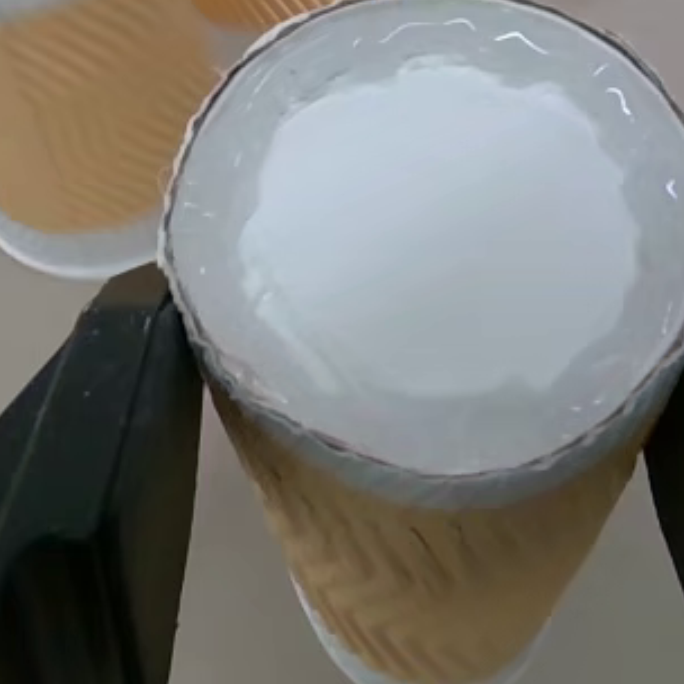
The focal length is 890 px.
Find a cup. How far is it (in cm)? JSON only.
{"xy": [437, 226], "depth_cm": 8.3}
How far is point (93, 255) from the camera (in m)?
0.21
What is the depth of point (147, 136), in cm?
19.4
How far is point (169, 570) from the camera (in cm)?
7.7
